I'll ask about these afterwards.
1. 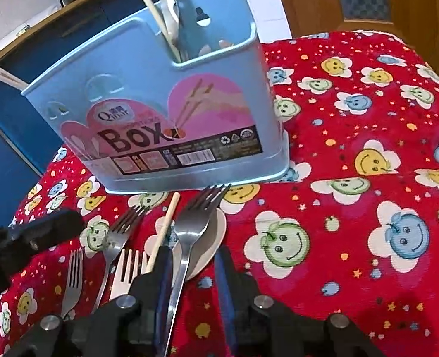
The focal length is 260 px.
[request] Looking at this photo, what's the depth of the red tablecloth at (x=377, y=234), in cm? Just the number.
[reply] 12.0
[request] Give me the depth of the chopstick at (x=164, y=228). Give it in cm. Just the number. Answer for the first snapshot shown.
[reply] 17.6
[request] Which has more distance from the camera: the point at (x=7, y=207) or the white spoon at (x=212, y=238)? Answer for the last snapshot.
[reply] point at (x=7, y=207)
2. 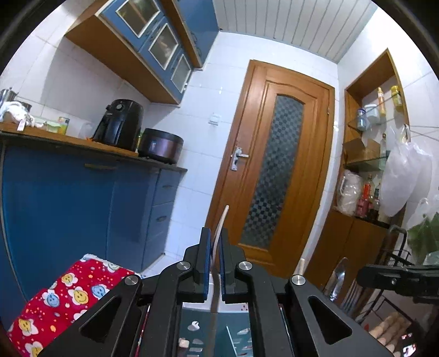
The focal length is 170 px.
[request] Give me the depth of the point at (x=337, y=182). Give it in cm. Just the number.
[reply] 107.9
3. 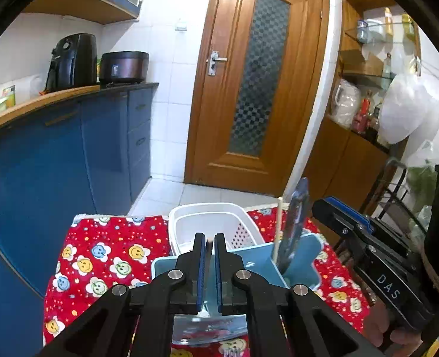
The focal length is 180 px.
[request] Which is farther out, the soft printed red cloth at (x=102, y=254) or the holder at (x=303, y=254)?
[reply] soft printed red cloth
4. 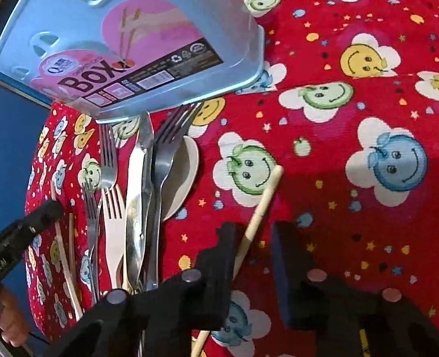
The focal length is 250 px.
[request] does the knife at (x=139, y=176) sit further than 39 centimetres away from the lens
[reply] no
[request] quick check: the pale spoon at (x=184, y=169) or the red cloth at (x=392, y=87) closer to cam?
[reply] red cloth
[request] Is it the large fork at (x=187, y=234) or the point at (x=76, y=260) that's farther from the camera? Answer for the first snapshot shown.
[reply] point at (x=76, y=260)
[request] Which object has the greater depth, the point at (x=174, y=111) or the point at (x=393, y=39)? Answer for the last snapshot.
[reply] point at (x=174, y=111)
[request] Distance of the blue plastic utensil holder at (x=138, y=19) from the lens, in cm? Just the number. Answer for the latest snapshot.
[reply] 10.1
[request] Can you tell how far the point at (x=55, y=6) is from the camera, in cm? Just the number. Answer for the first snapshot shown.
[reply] 82.6
